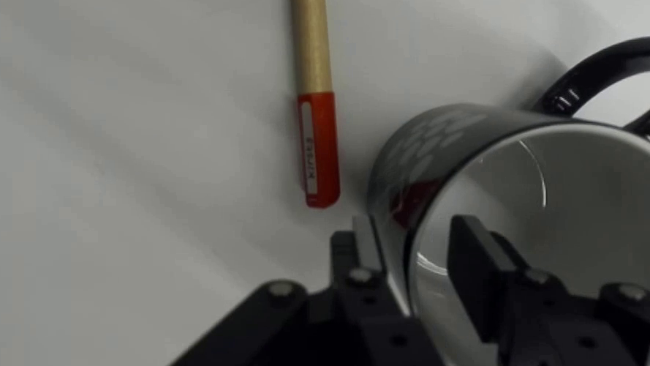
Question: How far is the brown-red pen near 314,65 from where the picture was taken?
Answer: Its depth is about 215 millimetres.

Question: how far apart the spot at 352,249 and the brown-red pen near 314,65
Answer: They're about 91 millimetres apart.

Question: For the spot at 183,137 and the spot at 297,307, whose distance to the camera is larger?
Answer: The farther one is the spot at 183,137.

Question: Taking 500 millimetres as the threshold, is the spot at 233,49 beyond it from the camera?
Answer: No.

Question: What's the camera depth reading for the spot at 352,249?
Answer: Its depth is about 153 millimetres.

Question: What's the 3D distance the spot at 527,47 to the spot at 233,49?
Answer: It comes to 123 millimetres.

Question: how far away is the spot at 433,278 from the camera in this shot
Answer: About 240 millimetres.

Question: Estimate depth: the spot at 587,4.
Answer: Roughly 224 millimetres from the viewpoint.

